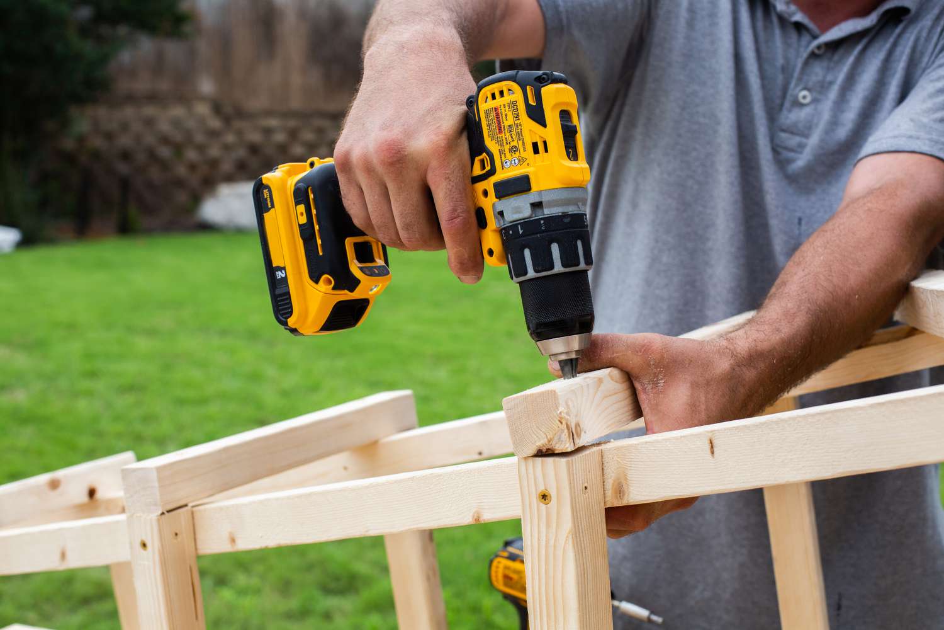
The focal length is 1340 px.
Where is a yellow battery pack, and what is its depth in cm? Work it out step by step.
Pixel: (314, 251)
Endpoints: (286, 166), (343, 329)
Size in pixels = √((343 − 286)² + (329 − 166)²) = 173 px
Real size ≈ 11.6 cm
Depth = focal length × real size ÷ size in pixels = 1340 × 11.6 ÷ 173 = 89.8 cm
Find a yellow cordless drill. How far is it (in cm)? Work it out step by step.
Pixel: (505, 218)
Endpoints: (264, 261), (584, 190)
Size in pixels = √((584 − 264)² + (261 − 190)²) = 328 px
Real size ≈ 18.6 cm
Depth = focal length × real size ÷ size in pixels = 1340 × 18.6 ÷ 328 = 76.0 cm
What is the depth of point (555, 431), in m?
0.67
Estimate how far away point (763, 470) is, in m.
0.65
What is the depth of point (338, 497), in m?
0.75
